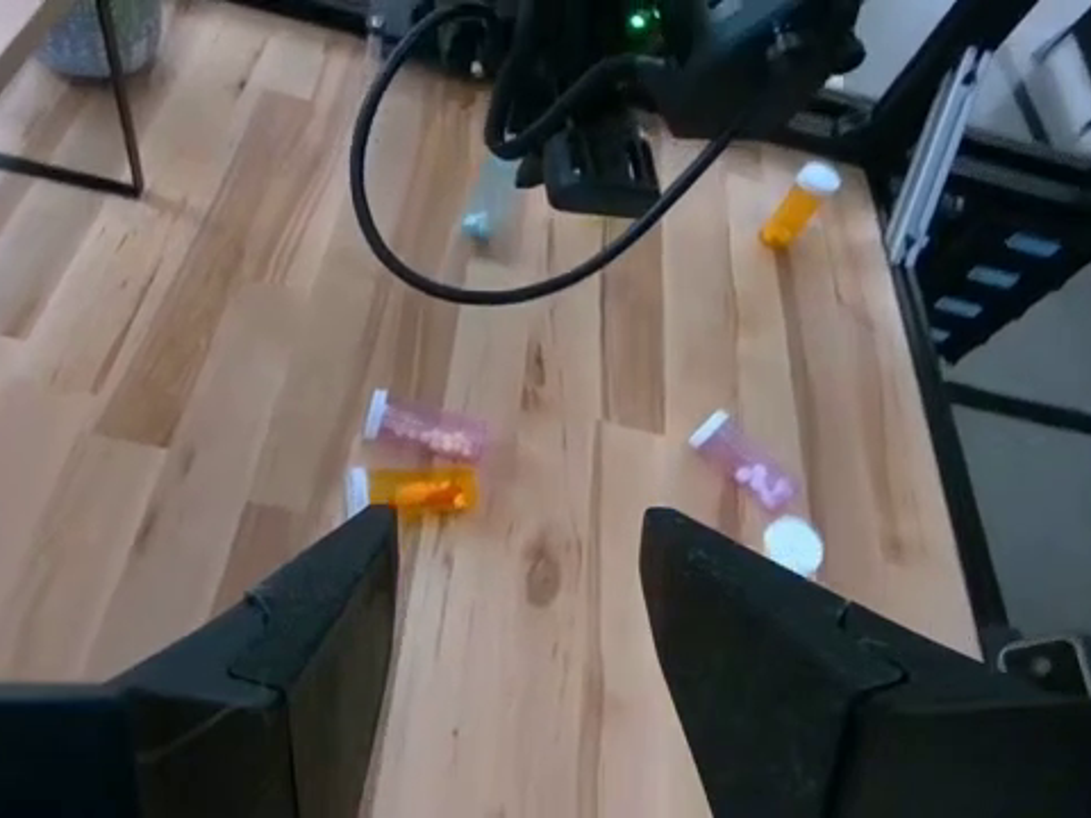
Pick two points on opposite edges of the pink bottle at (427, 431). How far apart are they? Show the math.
Actual size ≈ 6.4 cm
Opposite edges: (370, 412), (482, 450)
Apparent size = √((482 − 370)² + (450 − 412)²) = 118 px
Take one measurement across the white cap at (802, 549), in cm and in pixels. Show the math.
Actual size ≈ 2.8 cm
Opposite edges: (769, 527), (822, 563)
Apparent size = √((822 − 769)² + (563 − 527)²) = 64 px
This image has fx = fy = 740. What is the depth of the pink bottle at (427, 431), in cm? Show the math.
Depth = focal length × actual size ÷ apparent size = 740 × 6.4 ÷ 118 = 40.1 cm
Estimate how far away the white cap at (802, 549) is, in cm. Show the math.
Depth = focal length × actual size ÷ apparent size = 740 × 2.8 ÷ 64 = 32.4 cm
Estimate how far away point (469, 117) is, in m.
0.54
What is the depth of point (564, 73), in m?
0.34
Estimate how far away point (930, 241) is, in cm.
65.2
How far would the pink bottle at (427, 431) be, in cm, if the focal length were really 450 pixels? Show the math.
Depth = focal length × actual size ÷ apparent size = 450 × 6.4 ÷ 118 = 24.4 cm
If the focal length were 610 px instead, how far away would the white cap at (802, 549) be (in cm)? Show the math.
Depth = focal length × actual size ÷ apparent size = 610 × 2.8 ÷ 64 = 26.7 cm
